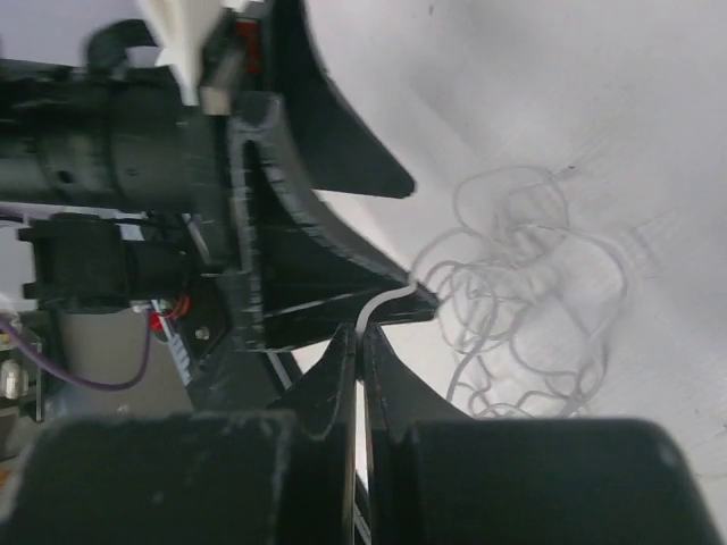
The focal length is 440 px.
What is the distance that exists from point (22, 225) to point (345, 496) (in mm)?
421

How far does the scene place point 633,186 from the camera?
23.3 cm

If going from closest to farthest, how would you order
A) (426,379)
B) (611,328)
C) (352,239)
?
(352,239) < (611,328) < (426,379)

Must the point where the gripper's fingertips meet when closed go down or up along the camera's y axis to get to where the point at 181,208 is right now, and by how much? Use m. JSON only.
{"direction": "up", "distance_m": 0.046}

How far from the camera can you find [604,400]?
243mm

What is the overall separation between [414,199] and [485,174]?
54mm

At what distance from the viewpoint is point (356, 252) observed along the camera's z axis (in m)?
0.15

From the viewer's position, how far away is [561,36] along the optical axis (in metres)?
0.25

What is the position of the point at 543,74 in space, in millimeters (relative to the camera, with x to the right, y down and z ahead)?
(105, -121, 260)

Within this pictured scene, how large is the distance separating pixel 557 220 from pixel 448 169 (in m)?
0.08

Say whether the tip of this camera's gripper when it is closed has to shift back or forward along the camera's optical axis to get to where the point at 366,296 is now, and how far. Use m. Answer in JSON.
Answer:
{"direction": "forward", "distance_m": 0.029}

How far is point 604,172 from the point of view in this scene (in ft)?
0.79

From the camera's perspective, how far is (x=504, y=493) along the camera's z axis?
0.03 meters

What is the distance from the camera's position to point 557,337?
0.26 m

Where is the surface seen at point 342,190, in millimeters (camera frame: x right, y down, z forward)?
(-13, -51, 258)

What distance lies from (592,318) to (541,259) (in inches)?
1.72

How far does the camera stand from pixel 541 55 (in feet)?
0.85

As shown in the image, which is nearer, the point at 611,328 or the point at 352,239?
the point at 352,239

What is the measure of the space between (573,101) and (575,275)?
99mm

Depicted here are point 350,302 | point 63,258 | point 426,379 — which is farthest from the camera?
point 63,258

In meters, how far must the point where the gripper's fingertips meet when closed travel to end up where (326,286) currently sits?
0.03

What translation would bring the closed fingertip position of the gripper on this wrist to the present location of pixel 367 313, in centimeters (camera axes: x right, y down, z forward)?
(0.2, -0.3, 3.1)

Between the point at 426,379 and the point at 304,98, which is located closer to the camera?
the point at 304,98

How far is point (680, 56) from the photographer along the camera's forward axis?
22.0 cm

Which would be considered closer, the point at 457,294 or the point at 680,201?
the point at 680,201

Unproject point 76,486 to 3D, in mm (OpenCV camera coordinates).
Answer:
(-20, 15, 31)

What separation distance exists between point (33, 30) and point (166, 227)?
0.916ft
